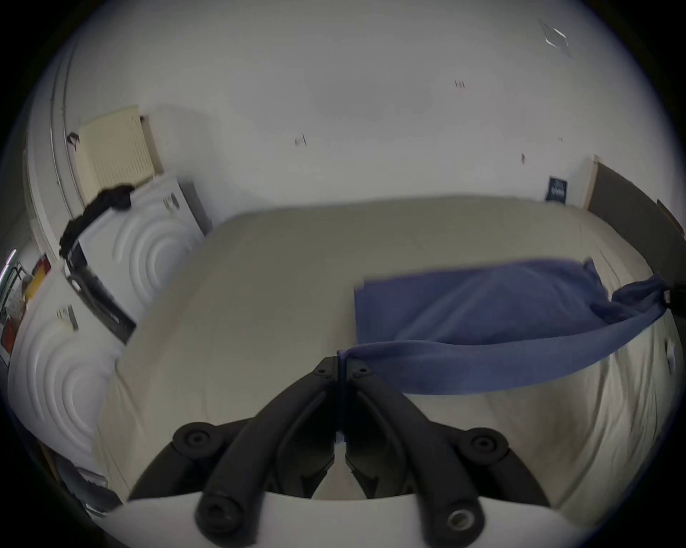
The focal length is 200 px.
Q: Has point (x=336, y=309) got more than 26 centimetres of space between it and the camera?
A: yep
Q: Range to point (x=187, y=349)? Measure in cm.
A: 31.5 centimetres
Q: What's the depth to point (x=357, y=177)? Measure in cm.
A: 76.1 centimetres
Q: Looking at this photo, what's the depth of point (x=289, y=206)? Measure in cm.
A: 87.3 centimetres
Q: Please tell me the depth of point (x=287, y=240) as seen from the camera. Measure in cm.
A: 56.9 centimetres
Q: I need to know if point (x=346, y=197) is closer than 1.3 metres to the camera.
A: yep
